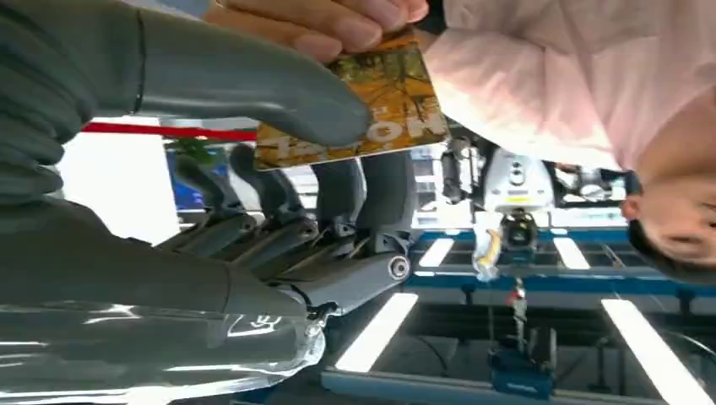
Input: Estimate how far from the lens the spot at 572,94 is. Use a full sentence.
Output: Measured from the camera, the spot at 572,94 is 0.414 m away.
